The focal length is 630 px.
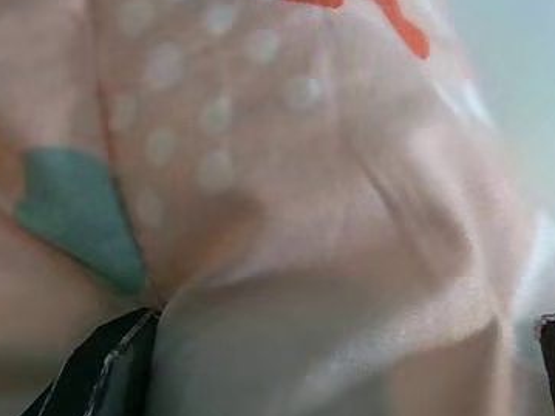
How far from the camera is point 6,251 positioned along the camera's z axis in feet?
0.375

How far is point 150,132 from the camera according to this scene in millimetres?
116

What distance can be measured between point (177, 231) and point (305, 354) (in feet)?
0.102

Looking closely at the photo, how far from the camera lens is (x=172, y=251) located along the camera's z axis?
111mm

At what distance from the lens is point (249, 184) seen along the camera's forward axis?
11.2 cm

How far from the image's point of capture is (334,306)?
4.17 inches

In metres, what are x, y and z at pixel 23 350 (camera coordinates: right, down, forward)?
(-0.042, 0.024, 0.105)

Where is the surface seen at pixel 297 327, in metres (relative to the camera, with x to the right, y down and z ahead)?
(0.003, 0.020, 0.104)

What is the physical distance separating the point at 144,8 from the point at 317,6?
0.108ft

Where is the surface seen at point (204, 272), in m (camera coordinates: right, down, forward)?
(-0.012, 0.011, 0.102)

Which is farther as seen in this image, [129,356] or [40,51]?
[40,51]

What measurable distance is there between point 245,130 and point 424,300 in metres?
0.044

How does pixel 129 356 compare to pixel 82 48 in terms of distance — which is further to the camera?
pixel 82 48

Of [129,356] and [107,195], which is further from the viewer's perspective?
[107,195]

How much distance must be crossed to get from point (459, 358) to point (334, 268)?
2.6 centimetres

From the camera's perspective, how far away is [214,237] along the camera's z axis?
109 millimetres

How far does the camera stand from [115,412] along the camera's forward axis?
0.082m

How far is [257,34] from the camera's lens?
121 mm

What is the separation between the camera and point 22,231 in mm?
116

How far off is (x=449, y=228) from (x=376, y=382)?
31mm
